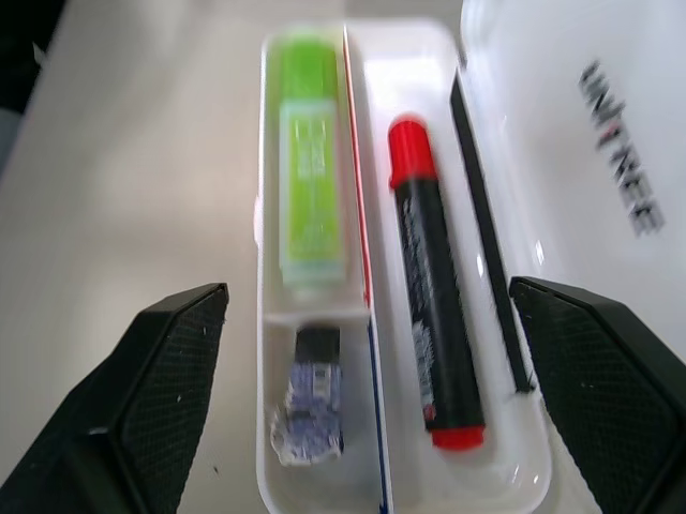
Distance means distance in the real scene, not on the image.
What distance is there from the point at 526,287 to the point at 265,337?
0.308ft

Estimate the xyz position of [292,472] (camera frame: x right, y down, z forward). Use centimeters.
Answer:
(-1.3, 7.0, 13.5)

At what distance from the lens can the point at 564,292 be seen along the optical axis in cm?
8.2

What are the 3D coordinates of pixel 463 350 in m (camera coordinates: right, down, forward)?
(0.044, 0.032, 0.141)

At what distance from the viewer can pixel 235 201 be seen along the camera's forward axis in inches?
7.19

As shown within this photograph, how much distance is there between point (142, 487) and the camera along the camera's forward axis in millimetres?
59

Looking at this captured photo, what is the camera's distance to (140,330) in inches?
2.76

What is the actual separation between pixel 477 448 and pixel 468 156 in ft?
0.379

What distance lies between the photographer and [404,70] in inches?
8.15

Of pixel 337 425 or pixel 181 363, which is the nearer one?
pixel 181 363

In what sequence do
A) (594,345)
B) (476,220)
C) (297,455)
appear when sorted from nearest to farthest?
1. (594,345)
2. (297,455)
3. (476,220)

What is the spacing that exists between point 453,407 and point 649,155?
0.292 feet

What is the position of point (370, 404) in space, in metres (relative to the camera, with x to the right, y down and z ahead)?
(0.013, 0.053, 0.149)

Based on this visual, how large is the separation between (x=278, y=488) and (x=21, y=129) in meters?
0.206

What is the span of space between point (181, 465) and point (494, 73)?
0.177m

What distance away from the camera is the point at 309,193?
171 mm

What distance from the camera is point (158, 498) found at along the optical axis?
0.064 metres

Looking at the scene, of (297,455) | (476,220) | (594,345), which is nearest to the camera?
(594,345)

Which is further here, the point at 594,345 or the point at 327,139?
the point at 327,139

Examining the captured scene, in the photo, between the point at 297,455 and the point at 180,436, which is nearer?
the point at 180,436

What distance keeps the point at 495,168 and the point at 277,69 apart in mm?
113

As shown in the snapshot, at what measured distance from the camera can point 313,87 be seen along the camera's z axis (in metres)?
0.188

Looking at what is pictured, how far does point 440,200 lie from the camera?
16.7cm
